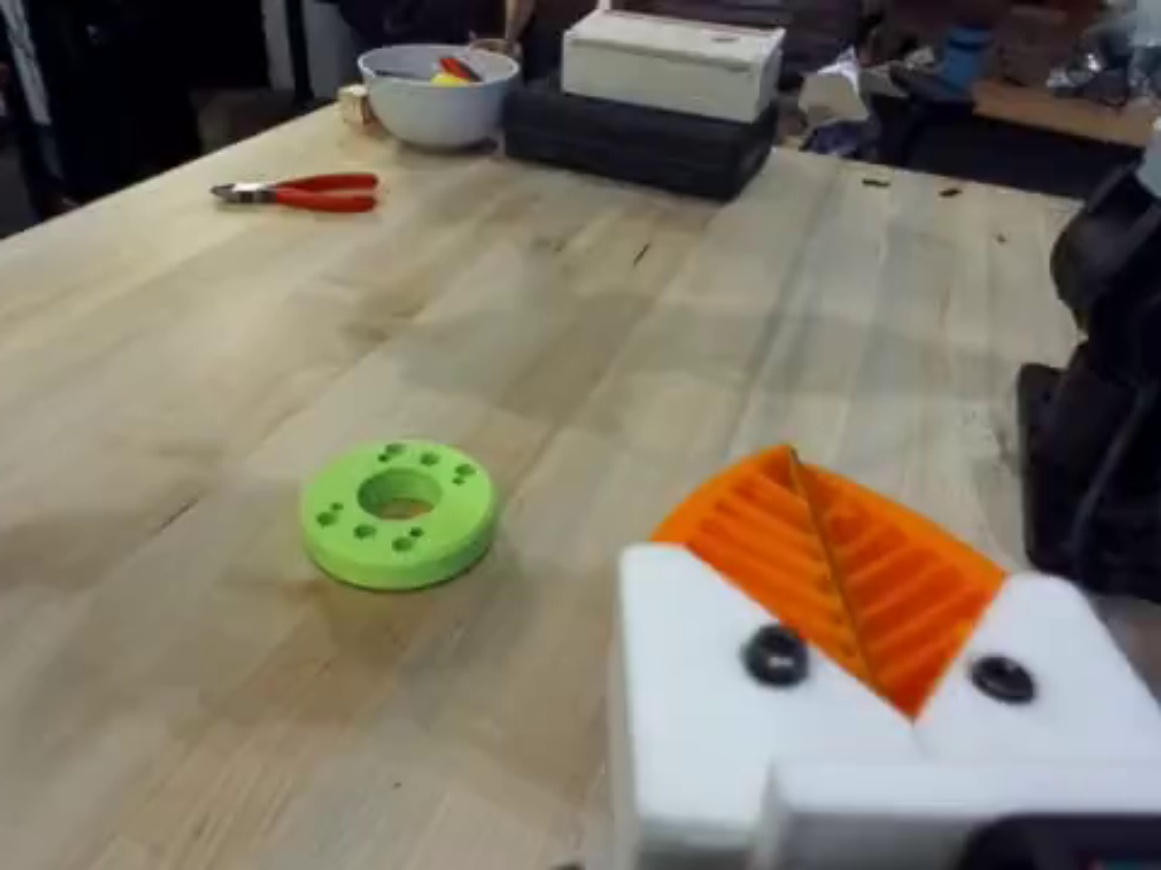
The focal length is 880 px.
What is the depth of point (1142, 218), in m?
0.371
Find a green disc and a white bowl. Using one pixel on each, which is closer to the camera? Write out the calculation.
Green disc: at (400, 506), depth ≈ 42.1 cm
White bowl: at (436, 117), depth ≈ 81.2 cm
Depths: 42.1 < 81.2
Closer: green disc
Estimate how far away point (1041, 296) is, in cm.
67.5
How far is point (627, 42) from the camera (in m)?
0.782
